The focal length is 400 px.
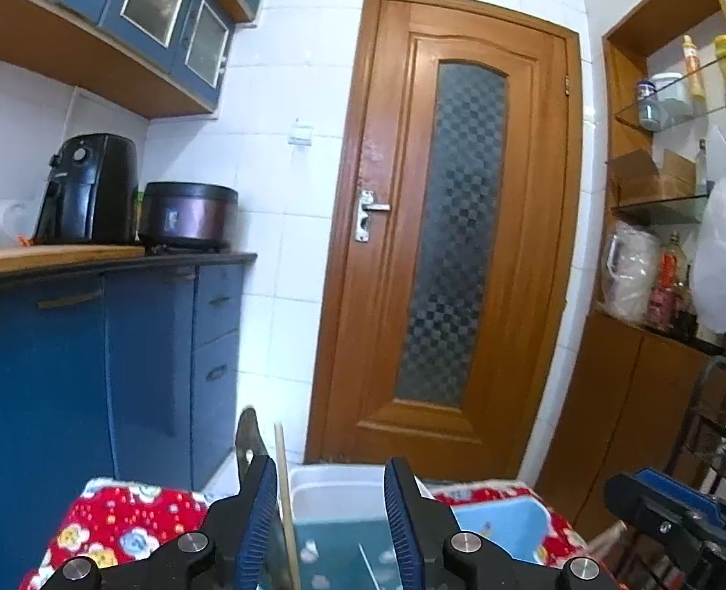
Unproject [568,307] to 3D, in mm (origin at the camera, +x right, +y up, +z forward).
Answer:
(760, -19, 1333)

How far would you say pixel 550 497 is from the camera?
3.732 feet

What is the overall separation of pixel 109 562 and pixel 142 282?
598 mm

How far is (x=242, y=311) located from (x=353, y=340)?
0.41 meters

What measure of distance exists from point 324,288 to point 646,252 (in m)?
1.09

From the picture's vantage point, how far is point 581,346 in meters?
1.21

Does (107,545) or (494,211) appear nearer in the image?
(107,545)

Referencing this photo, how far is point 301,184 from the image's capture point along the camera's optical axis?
4.421ft

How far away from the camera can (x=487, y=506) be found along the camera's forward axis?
0.22 m

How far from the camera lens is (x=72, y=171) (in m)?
0.70

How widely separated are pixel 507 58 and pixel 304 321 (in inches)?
50.36

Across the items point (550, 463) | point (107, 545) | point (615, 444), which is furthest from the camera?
point (550, 463)

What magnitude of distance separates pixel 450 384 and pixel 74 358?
47.45 inches

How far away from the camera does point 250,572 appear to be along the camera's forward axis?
6.7cm

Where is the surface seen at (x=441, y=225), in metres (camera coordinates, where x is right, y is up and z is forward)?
(0.271, 0.245, 1.345)

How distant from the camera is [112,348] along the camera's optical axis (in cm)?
63.6

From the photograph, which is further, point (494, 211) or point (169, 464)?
point (494, 211)

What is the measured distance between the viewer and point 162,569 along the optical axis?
0.06m

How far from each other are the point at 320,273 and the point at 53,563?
3.985 ft

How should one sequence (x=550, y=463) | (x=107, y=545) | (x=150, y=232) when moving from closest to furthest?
(x=107, y=545) → (x=150, y=232) → (x=550, y=463)

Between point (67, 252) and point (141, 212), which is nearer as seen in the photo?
point (67, 252)

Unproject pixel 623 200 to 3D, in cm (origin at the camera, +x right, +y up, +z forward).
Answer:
(86.5, 35.4, 109.9)

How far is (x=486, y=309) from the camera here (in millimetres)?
1359
